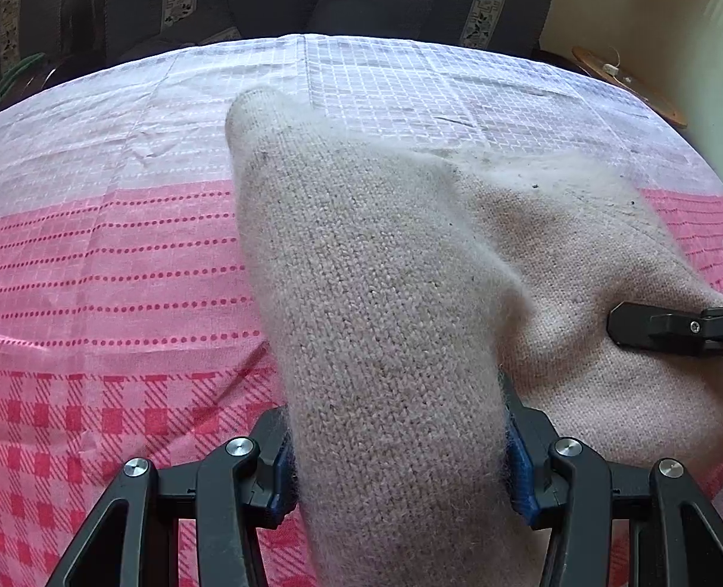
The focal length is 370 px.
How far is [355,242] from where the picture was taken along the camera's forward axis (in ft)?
0.31

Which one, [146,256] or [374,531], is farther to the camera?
[146,256]

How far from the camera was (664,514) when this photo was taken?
0.04m

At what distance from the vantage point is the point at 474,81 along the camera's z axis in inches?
14.35

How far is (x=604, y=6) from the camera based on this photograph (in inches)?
39.93

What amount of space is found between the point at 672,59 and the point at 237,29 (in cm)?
185.8

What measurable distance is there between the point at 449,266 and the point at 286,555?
133 millimetres

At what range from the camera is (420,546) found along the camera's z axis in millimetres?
70

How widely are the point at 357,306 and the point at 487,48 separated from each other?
4.627 feet

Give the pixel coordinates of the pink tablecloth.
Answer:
(74,295)

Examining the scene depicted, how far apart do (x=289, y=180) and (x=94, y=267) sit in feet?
0.54

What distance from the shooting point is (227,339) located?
0.17 meters

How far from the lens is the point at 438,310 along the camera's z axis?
0.09m

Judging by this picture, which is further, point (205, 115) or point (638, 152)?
point (638, 152)

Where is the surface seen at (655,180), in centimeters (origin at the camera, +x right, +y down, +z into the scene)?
(36.8, -14.3, 33.7)

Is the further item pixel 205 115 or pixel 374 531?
pixel 205 115

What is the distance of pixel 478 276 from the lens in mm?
105

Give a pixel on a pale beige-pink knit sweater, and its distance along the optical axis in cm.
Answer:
(401, 307), 8.9 cm

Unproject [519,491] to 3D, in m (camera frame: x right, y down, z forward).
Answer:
(0.036, 0.048, 0.073)
